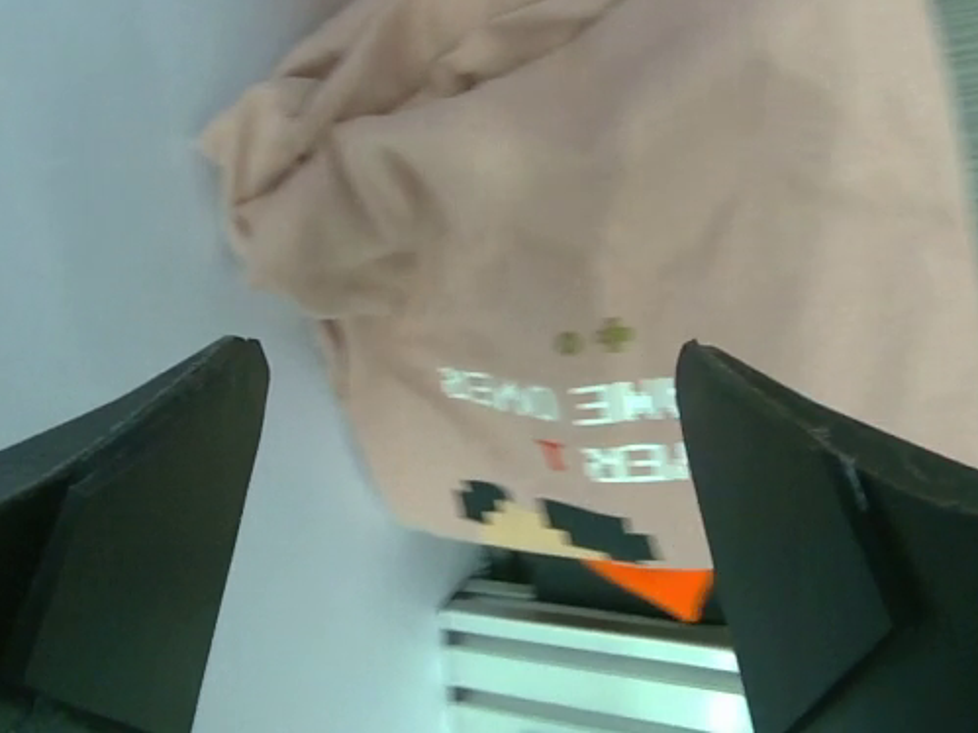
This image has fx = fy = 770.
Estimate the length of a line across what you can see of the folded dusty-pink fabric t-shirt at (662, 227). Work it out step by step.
Real size ≈ 21.1 cm
Edges: (319, 339), (957, 133)
Size in the image = √((957 - 319)² + (339 - 133)²) = 670 px
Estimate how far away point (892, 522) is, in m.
0.074
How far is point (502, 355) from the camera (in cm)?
26.1
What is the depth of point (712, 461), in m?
0.129
